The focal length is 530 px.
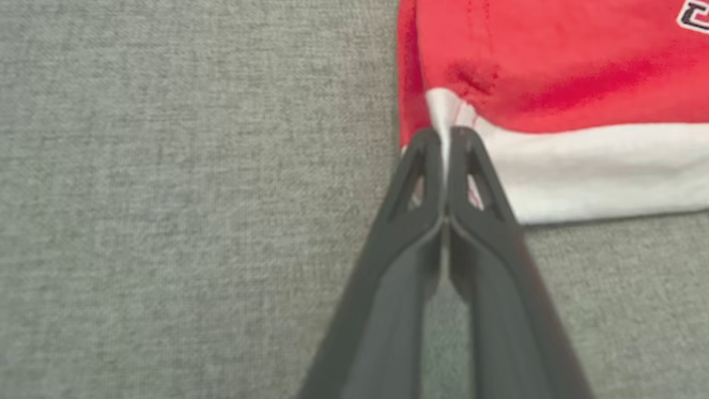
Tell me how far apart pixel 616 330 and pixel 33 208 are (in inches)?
4.63

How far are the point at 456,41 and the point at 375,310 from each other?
75 mm

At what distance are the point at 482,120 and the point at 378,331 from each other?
64mm

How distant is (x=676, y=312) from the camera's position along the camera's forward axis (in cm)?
10.8

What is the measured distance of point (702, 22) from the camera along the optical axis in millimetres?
127

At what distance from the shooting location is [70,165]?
0.369ft

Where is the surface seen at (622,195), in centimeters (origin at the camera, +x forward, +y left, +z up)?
(11.6, -6.2, 0.0)

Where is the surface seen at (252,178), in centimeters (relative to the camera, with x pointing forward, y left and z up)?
(11.4, 2.1, 0.5)

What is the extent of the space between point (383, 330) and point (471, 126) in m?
0.055

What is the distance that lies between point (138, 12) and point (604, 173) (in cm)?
11.9

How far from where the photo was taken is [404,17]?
0.132 metres

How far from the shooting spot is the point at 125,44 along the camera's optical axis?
12.6 cm

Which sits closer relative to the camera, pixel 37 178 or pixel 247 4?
pixel 37 178

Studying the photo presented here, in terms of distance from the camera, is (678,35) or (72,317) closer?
(72,317)

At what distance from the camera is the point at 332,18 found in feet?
0.437

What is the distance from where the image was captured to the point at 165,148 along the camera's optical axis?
11.5 cm

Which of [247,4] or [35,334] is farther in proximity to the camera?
[247,4]

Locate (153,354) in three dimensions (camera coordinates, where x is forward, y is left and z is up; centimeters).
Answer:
(10.1, 3.4, -2.6)

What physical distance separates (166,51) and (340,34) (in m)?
0.041

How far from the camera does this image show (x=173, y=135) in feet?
0.382

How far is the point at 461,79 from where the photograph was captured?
11.4 centimetres
